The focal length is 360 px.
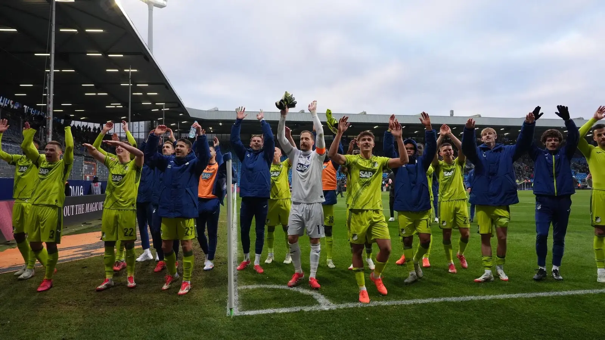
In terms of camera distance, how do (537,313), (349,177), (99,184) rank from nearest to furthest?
(537,313) → (349,177) → (99,184)

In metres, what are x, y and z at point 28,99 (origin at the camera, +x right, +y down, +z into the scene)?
(-18.51, -4.77, 24.55)

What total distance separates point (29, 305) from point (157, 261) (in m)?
2.48

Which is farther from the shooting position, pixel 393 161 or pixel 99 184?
pixel 99 184

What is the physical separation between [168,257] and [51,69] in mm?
7854

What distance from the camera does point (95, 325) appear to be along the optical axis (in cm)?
373

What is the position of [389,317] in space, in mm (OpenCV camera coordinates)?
(918, 1551, 3820)

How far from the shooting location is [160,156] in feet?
16.5

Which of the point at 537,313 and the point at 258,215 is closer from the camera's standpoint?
the point at 537,313

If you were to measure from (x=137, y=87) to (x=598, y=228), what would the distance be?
21.3m

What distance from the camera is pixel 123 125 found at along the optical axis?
5.82 metres

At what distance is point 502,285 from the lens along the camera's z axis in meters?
5.02

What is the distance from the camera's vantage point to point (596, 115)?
5.38m

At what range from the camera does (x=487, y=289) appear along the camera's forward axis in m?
4.80

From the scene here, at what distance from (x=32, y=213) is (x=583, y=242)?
10.9m

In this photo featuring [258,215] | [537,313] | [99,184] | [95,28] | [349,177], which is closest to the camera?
[537,313]

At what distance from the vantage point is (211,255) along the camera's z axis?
632 centimetres

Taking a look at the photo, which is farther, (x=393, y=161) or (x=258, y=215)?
(x=258, y=215)

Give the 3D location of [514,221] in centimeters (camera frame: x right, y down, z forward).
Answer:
(769, 187, 1313)

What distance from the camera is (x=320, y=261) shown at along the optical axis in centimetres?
675

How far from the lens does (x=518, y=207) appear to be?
62.8 feet

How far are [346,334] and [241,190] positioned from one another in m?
3.23

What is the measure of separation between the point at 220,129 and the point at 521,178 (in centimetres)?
4048
